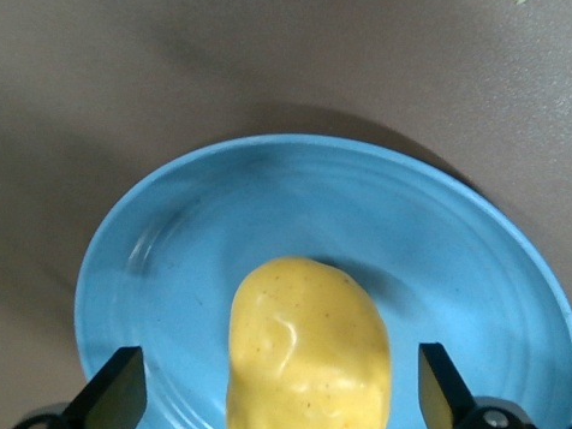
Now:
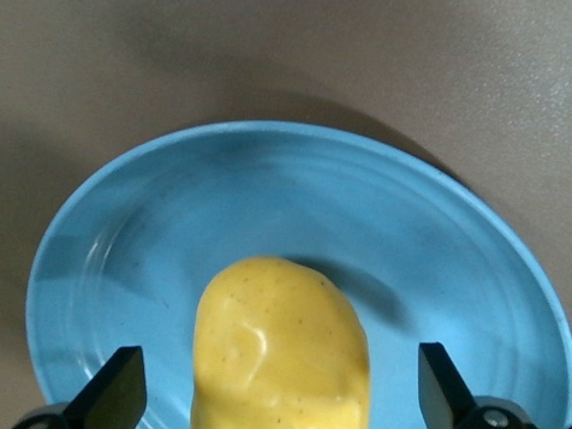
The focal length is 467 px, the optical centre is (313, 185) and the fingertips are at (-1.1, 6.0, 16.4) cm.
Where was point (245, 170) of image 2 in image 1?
[274, 177]
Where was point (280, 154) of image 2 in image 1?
[305, 163]
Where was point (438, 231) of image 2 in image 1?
[452, 232]
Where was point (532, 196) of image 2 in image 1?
[541, 200]
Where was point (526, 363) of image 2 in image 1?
[537, 357]
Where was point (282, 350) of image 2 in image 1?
[311, 340]
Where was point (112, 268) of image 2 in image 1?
[151, 269]
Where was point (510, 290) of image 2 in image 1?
[520, 287]
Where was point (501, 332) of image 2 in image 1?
[513, 327]
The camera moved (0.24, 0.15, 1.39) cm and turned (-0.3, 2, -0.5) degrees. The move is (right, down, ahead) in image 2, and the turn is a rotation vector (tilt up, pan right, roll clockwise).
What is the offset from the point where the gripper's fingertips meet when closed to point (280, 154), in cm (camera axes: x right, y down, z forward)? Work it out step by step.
Same point in image 1: (305, 163)
Lens distortion: small
Without the rotation = (305, 163) rotated by (0.3, -2, 0.5) degrees = (289, 160)
Shift in x = 289 - 280 = 9 px, too small to triangulate
Depth by eye ≈ 15.0 cm
Right of the camera = (x - centre x) × depth / focal length = (280 - 313) × 15.0 / 467 = -1.1 cm
Down from the camera = (y - centre y) × depth / focal length = (154 - 185) × 15.0 / 467 = -1.0 cm
Offset = (right, down, depth) - fingertips = (-1.1, -1.0, 15.0) - (-1.1, 6.0, 16.4) = (0.0, -7.0, -1.4) cm
Between the fingers? no
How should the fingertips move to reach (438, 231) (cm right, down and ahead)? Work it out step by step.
Same point in image 1: (452, 232)
Lens distortion: small
Without the rotation = (452, 232) rotated by (0.3, -2, 0.5) degrees = (434, 230)
Shift in x = 434 - 438 = -4 px, too small to triangulate
Depth by eye ≈ 15.3 cm
Right of the camera = (x - centre x) × depth / focal length = (438 - 313) × 15.3 / 467 = 4.1 cm
Down from the camera = (y - centre y) × depth / focal length = (231 - 185) × 15.3 / 467 = 1.5 cm
Offset = (right, down, depth) - fingertips = (4.1, 1.5, 15.3) - (-1.1, 6.0, 16.4) = (5.2, -4.5, -1.1) cm
Between the fingers? no
